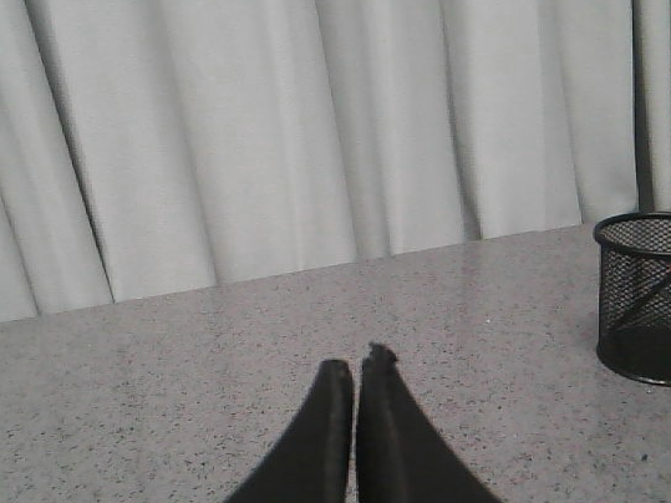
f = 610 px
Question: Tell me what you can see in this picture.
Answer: A black mesh container stands at the right edge of a speckled grey surface, with pale curtains behind it and dark gripper fingers at the bottom.

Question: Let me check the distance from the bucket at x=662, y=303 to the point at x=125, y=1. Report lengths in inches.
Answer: 20.0

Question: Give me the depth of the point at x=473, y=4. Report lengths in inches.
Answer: 24.8

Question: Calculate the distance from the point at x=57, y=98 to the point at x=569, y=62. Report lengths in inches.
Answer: 21.6

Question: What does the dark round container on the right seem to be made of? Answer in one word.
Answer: Metal

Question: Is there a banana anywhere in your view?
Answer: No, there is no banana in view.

